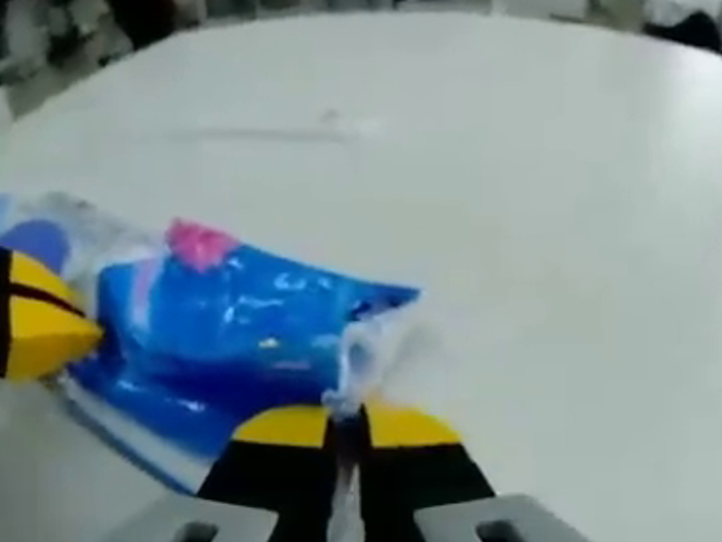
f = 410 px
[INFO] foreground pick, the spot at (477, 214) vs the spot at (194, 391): The spot at (194, 391)
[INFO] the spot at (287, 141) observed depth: 0.30 metres
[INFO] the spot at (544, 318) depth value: 0.16 metres
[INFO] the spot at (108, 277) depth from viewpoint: 0.15 metres
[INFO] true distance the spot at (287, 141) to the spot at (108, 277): 0.19 metres
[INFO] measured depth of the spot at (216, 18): 2.10 metres
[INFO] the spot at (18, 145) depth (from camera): 0.42 metres
